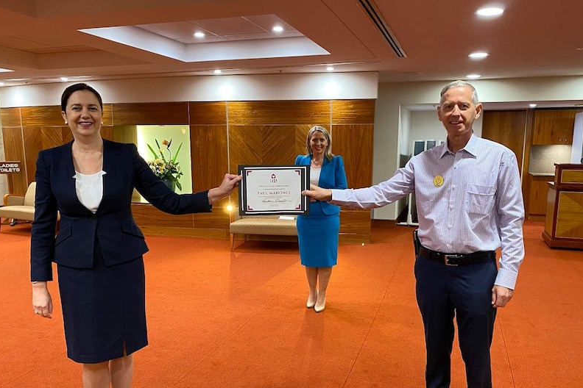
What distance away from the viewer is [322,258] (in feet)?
12.8

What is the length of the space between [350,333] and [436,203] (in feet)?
6.06

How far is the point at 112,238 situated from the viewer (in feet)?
6.61

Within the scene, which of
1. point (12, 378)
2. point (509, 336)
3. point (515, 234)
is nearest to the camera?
point (515, 234)

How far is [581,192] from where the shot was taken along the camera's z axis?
6.06 meters

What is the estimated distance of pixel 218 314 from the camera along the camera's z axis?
13.1 feet

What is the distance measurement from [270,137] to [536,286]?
4.30 metres

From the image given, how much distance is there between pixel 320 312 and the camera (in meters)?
4.01

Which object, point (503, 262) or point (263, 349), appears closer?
point (503, 262)

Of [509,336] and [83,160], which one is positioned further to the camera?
[509,336]

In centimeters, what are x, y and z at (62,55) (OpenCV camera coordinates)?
(-327, -198, 617)

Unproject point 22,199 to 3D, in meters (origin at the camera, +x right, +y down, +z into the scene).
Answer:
(-5.01, 0.10, 8.01)

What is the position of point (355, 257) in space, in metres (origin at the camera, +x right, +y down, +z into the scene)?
(0.92, 0.91, 6.05)

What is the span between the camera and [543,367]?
2.98 meters

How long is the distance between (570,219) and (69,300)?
6605 mm

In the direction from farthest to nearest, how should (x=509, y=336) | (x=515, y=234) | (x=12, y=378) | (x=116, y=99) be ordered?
(x=116, y=99) → (x=509, y=336) → (x=12, y=378) → (x=515, y=234)

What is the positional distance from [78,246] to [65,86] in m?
7.07

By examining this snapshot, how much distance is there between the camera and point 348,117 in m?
6.72

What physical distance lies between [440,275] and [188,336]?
7.42 feet

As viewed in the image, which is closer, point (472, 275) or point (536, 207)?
point (472, 275)

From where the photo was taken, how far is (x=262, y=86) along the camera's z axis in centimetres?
692

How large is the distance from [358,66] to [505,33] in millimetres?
2279

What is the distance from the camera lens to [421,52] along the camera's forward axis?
5.13 m
